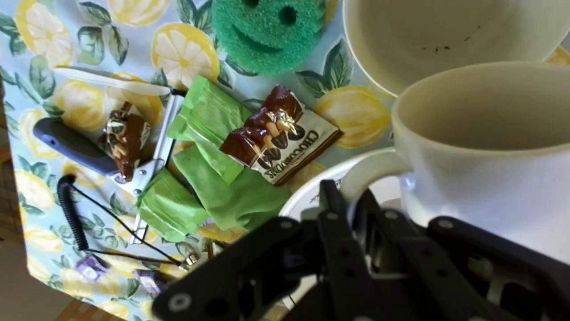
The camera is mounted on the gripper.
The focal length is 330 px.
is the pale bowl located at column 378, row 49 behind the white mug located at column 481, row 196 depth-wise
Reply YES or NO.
YES.
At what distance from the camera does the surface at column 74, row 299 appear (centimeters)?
111.5
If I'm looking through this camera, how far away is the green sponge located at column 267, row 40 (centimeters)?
29.2
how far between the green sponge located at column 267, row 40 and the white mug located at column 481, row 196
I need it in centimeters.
22.5
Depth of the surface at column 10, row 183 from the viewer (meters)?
1.059
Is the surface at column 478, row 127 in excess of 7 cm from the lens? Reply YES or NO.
YES.
